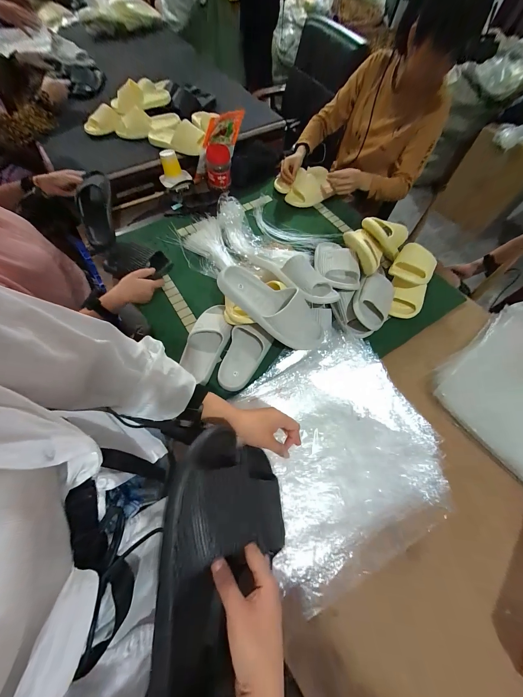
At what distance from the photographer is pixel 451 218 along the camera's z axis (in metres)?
1.600

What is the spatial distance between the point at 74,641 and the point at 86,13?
2277 millimetres

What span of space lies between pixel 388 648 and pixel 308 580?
0.208 meters

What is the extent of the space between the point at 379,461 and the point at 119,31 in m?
2.253

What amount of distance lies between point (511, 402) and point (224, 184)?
1.096m

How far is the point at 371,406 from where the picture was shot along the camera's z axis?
552mm

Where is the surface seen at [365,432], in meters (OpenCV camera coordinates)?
(0.223, 0.181, 0.537)

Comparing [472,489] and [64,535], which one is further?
[472,489]

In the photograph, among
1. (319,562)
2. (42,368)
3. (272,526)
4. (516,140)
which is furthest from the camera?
(516,140)

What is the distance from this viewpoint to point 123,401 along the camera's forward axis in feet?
1.140

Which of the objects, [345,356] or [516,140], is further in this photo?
[516,140]

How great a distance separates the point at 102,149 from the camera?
941mm

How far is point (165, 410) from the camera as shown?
0.357 metres

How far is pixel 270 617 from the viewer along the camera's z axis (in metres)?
0.253

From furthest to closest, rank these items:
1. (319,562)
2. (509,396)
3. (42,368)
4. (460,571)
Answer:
(509,396) → (460,571) → (319,562) → (42,368)

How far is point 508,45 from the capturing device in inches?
54.28

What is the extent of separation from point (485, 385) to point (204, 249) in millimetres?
882

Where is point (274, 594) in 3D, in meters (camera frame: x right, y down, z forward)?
(0.014, 0.265, 0.271)

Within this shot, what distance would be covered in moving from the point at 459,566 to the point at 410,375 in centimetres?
39.2

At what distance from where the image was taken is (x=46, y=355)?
232 mm

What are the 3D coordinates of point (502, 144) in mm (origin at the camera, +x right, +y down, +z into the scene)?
(1331, -1125, 1384)

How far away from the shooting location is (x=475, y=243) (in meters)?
1.665

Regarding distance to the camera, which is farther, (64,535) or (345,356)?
(345,356)
